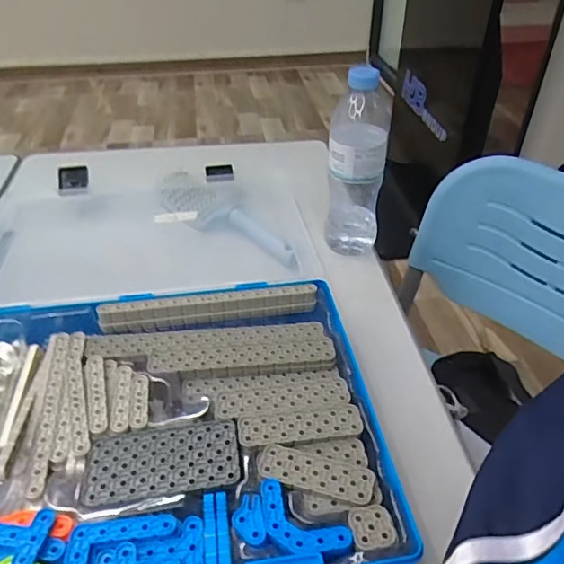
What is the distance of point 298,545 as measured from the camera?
0.308m

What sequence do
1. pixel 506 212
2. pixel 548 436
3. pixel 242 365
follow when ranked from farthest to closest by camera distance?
pixel 506 212 → pixel 242 365 → pixel 548 436

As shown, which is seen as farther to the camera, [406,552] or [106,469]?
[106,469]

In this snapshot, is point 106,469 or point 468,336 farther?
point 468,336

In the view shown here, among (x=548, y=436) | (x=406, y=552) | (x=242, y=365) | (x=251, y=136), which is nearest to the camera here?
(x=548, y=436)

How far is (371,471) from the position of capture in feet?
1.138

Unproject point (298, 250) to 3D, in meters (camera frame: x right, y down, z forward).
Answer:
(0.019, -0.036, 0.593)

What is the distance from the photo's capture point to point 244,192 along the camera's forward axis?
700mm

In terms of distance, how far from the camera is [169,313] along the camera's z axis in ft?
1.572

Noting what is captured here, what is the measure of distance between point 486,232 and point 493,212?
0.031m

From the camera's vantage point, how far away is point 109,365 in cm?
42.5

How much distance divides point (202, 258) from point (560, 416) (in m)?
0.485

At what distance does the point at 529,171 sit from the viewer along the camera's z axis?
702 mm

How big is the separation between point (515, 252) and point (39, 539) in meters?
0.671

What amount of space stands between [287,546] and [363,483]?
0.208 feet

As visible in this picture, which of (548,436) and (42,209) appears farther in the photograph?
(42,209)

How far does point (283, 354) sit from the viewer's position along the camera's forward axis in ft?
1.401

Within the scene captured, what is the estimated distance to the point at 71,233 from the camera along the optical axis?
678 millimetres

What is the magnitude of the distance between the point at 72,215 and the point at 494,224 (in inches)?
22.88

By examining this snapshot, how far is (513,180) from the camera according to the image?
0.709 meters

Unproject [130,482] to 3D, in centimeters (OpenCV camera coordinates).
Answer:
(-9.9, 13.2, 34.0)

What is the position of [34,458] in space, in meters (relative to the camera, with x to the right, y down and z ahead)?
(-0.171, 0.122, 0.359)

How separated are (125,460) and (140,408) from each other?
0.043m
